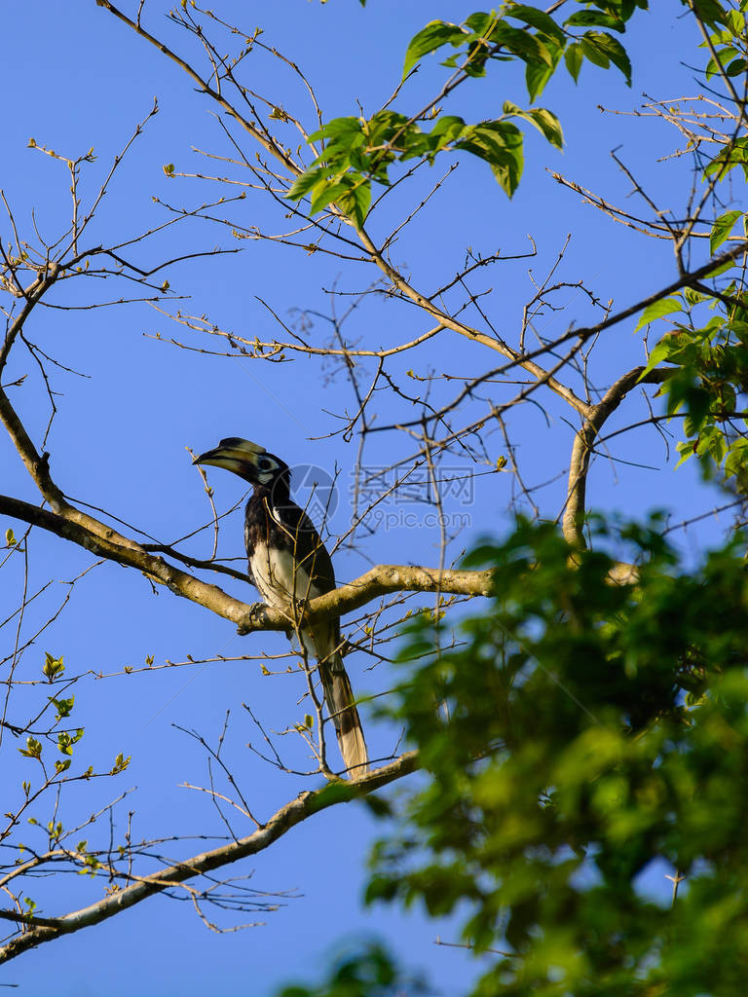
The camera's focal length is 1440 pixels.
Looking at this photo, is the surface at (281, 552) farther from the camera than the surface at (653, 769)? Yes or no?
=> yes
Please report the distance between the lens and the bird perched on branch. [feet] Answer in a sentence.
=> It's 7.4 feet away.
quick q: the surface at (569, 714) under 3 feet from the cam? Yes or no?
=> no
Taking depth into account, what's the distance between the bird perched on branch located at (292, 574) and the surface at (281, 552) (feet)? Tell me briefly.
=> approx 0.4 feet
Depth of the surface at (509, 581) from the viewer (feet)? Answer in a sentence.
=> It's about 4.4 feet away.
